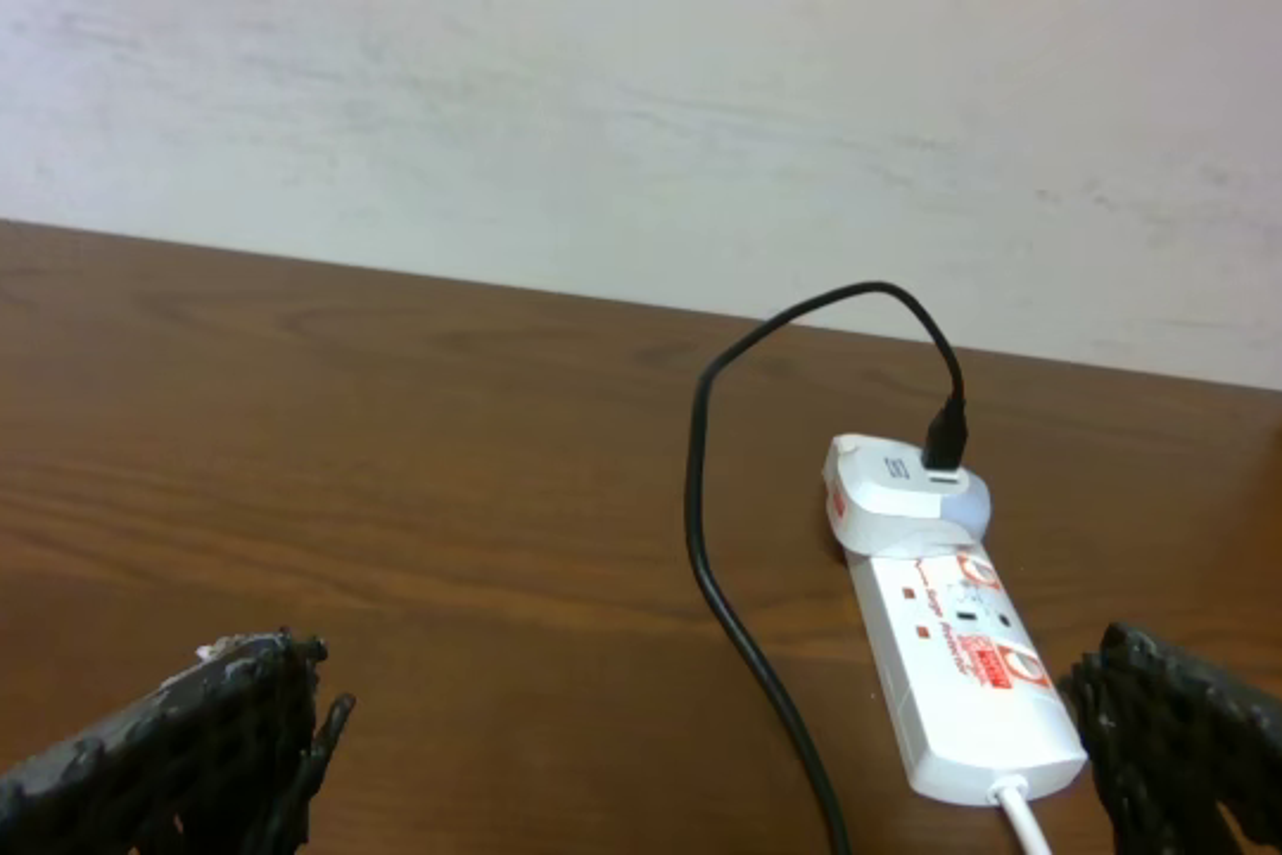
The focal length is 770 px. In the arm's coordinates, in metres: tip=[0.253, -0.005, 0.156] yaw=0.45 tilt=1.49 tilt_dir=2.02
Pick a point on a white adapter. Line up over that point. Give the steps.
White adapter: pixel (988, 739)
Going straight down, the gripper lands: below the picture
Error right in the picture ≈ 0.120 m
Error up in the picture ≈ 0.113 m
Picture right, in the arm's axes = (cos(yaw), sin(yaw)) = (cos(0.45), sin(0.45)) = (0.900, 0.435)
Picture up, in the arm's axes = (-sin(yaw), cos(yaw)) = (-0.435, 0.900)
Move = error right × picture right + error up × picture up = 0.120 × (0.900, 0.435) + 0.113 × (-0.435, 0.900) = (0.059, 0.154) m
New position = tip + move = (0.253, -0.005) + (0.059, 0.154) = (0.312, 0.149) m
Length of the move = √(0.059² + 0.154²) = 0.165 m
Already lined up (within 0.02 m)? 0.165 ≥ 0.02, so no
